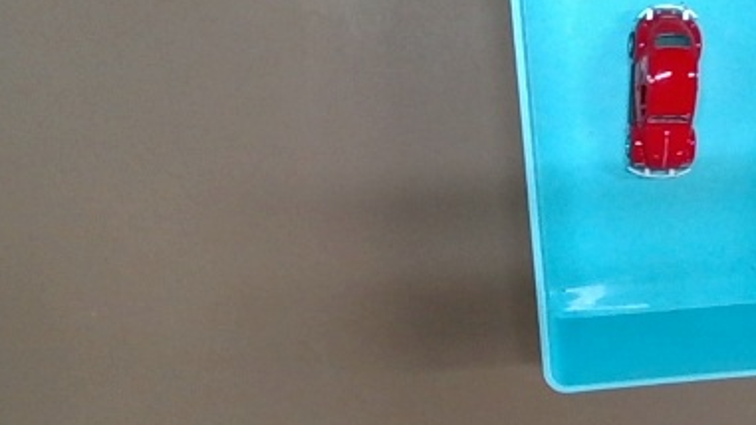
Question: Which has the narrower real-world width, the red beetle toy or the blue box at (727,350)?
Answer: red beetle toy

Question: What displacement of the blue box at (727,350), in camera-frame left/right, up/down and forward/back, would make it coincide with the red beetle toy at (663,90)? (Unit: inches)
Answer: 1.6 to the left / 6.7 up / 0.1 forward

